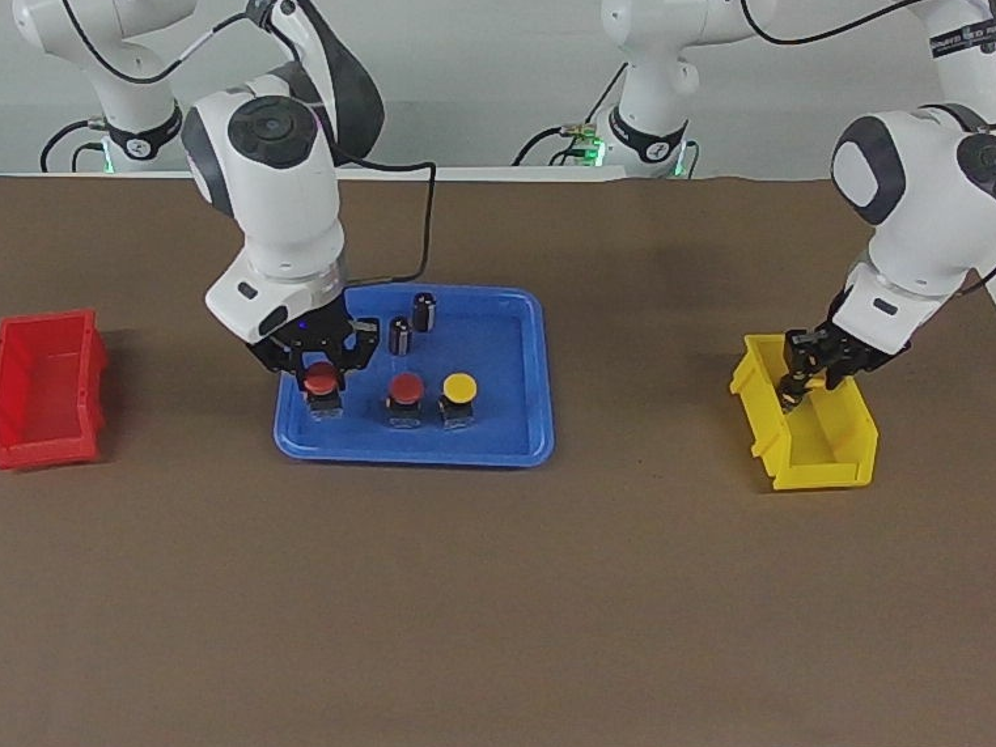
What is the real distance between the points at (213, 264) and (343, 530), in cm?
43.8
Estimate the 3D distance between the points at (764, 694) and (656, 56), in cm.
84.3
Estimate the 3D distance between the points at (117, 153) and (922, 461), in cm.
123.6
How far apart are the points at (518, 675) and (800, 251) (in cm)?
74.3
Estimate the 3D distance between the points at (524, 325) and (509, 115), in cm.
102.6
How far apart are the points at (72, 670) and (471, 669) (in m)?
0.409
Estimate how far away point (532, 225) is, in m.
1.195
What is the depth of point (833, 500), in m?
0.943
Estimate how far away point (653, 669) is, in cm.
82.9
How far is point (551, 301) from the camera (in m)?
1.107
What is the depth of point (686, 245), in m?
1.169
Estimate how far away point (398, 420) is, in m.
0.983
